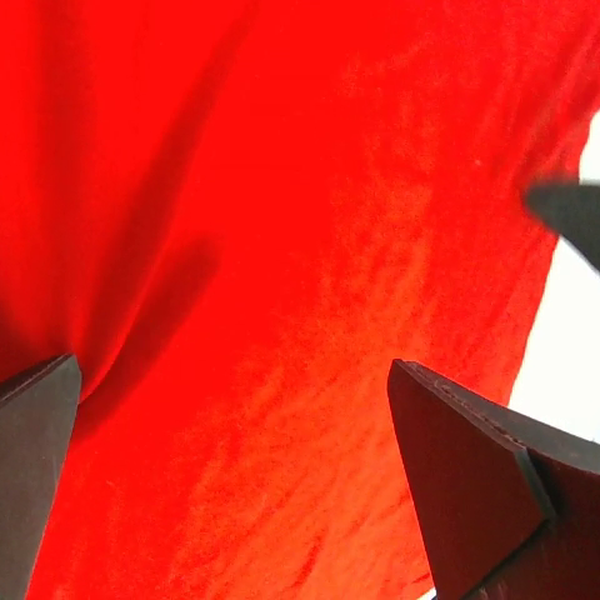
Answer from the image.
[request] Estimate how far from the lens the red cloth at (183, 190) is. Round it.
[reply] About 6 inches
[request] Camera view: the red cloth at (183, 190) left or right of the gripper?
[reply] Left
